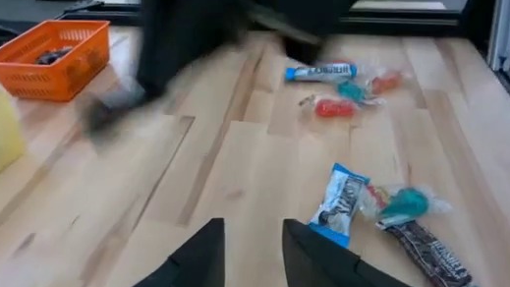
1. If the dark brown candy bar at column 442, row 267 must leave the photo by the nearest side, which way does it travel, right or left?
right
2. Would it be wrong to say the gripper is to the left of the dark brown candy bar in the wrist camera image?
no
